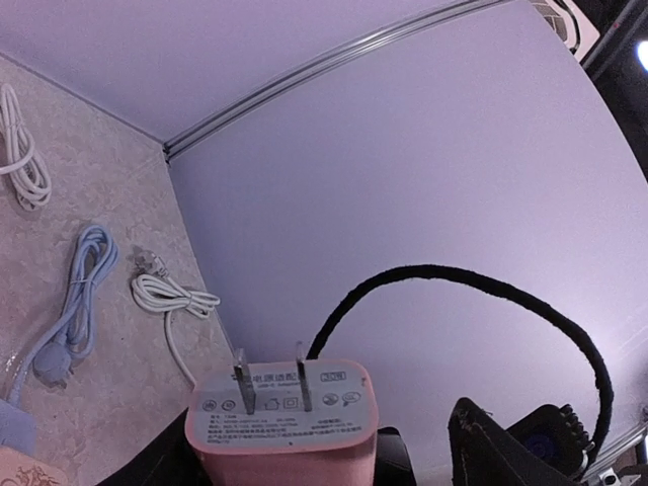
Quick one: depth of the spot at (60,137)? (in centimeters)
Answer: 38.7 cm.
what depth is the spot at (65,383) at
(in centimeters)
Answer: 26.4 cm.
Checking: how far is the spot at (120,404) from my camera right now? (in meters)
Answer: 0.319 m.
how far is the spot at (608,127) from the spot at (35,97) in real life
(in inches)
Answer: 40.7 in.
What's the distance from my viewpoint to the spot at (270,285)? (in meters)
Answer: 0.693 m.
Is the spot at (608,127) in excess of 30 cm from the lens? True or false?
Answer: True.
